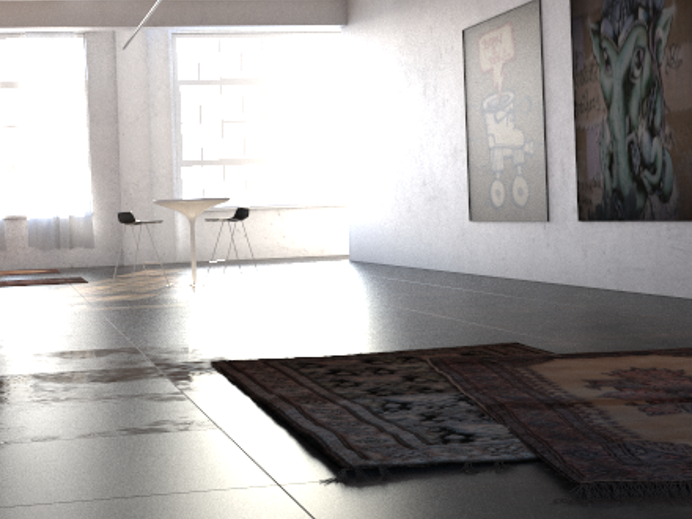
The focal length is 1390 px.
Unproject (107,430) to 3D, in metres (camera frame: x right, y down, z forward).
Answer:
(-0.87, 0.62, 5.07)

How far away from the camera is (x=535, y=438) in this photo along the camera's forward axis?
14.4 ft

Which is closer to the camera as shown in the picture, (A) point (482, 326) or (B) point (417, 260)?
(A) point (482, 326)

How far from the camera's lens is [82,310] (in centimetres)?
1169

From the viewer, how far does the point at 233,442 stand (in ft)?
15.4

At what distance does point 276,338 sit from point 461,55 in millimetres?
7667

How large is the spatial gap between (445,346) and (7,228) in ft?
50.8

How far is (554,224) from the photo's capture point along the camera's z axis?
42.9 ft

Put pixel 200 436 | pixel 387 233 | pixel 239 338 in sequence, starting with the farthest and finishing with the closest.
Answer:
pixel 387 233 > pixel 239 338 > pixel 200 436

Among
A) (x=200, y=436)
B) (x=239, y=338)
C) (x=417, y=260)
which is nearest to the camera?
(x=200, y=436)

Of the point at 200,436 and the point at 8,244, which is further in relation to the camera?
the point at 8,244

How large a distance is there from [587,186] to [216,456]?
8.33 m

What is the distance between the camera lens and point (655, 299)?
10.6 m

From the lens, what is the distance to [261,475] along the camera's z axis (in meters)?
4.10

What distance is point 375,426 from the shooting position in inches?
189

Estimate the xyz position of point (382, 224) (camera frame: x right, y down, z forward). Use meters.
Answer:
(0.50, -0.48, 18.93)

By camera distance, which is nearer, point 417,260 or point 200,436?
point 200,436

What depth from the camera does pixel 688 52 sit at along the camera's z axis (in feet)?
34.0

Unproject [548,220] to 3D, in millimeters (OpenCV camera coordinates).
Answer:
(1902, -366, 13178)

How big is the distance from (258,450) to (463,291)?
7.95 metres

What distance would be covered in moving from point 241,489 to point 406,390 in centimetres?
190

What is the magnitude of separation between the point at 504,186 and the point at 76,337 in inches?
249

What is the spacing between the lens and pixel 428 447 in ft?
14.3
